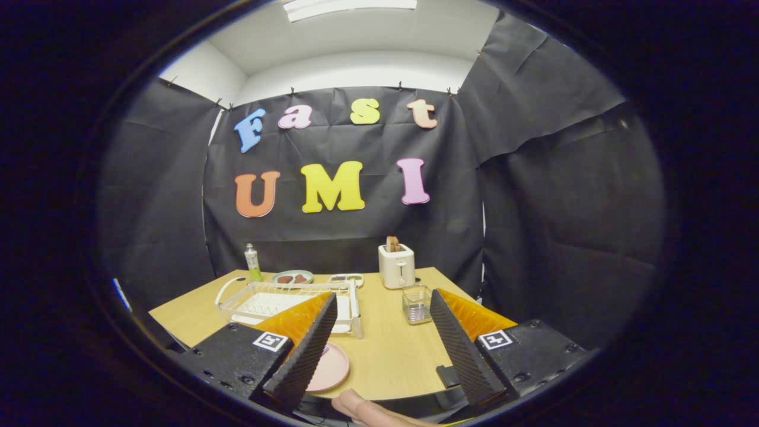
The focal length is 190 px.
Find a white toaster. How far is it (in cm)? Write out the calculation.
Position in the image: (396, 261)
Opposite edges: (378, 267), (414, 265)
Size in the image = √((414 − 378)² + (267 − 265)²) = 36 px
Physical size ≈ 13.7 cm
Distance from the camera = focal length × physical size ÷ size in the image = 190 × 13.7 ÷ 36 = 72.3 cm
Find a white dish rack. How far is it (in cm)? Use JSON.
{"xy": [264, 298], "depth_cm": 53.2}
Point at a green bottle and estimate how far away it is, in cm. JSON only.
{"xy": [251, 254], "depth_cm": 69.7}
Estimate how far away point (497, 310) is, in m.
0.86
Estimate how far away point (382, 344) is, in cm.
35.5
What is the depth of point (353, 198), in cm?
102.3
